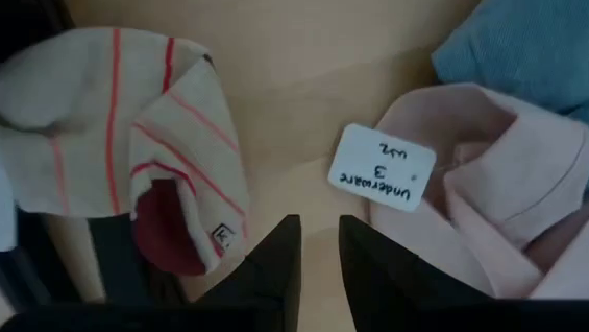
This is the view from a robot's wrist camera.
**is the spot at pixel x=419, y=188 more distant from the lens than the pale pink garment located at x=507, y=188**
yes

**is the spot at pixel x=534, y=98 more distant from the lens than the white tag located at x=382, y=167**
no

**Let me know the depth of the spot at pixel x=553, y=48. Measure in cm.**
about 13.7 cm

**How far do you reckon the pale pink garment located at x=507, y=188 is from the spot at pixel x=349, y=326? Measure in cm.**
about 13.4 cm

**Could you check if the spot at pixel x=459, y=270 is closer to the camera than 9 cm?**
no

